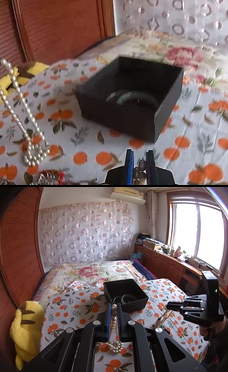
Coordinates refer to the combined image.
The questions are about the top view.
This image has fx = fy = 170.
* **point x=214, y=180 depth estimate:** 15 cm
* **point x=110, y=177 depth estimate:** 9 cm
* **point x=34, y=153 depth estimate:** 23 cm
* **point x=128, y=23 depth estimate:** 224 cm
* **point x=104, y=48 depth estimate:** 113 cm
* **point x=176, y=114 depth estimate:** 26 cm
